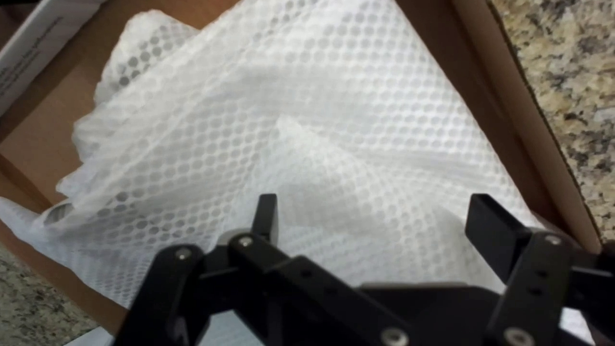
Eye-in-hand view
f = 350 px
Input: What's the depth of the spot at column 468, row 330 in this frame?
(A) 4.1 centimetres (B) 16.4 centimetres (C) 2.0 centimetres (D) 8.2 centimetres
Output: D
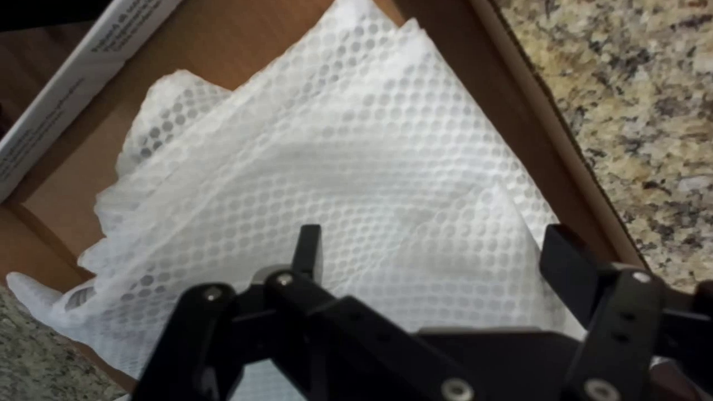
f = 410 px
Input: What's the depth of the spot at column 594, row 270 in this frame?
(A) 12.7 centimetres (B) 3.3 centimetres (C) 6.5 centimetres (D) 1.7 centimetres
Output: A
